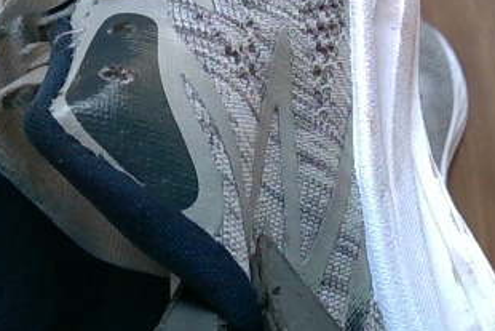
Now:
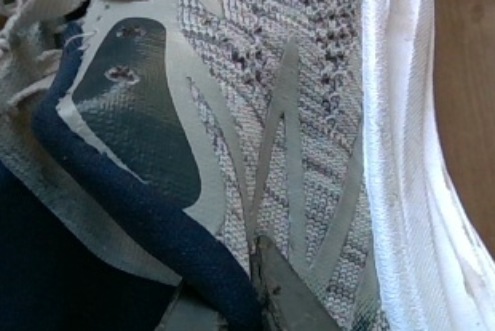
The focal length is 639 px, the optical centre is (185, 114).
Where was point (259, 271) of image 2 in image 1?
on the gripper
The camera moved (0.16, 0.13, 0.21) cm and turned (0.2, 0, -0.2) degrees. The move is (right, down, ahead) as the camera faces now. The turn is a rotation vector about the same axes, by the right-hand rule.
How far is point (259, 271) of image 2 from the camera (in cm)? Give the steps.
Same point in image 1: it moves with the camera, so can't triangulate
Depth ~ 8.4 cm
